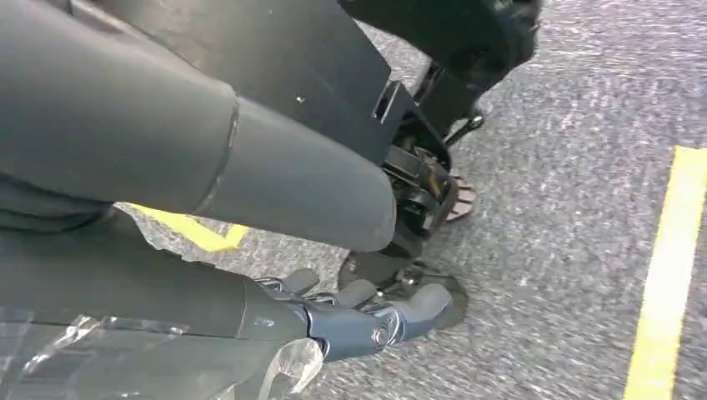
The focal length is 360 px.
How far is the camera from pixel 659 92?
684 mm

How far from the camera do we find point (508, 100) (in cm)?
75.8

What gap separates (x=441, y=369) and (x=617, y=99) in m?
0.62

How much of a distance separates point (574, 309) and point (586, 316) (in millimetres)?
19

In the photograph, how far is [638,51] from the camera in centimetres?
72.2

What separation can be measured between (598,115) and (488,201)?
27.4cm

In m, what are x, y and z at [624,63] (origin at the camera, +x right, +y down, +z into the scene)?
(0.546, -0.281, 0.720)

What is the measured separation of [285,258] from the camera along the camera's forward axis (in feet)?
2.54

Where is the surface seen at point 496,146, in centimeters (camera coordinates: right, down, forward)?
(29.0, -11.5, 73.2)

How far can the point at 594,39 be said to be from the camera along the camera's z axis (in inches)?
29.70

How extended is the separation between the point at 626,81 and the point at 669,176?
209 millimetres

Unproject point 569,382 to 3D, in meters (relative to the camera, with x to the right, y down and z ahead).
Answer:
(0.343, 0.286, 0.568)

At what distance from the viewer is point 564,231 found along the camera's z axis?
0.64m

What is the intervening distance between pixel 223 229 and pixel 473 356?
0.60 meters

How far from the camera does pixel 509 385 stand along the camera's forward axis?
588 millimetres

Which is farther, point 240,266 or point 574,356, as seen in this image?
point 240,266

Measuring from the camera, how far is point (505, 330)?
0.62 m

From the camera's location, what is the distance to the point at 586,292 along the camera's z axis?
0.60 metres

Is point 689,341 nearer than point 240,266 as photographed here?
Yes

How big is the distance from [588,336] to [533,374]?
0.11 metres
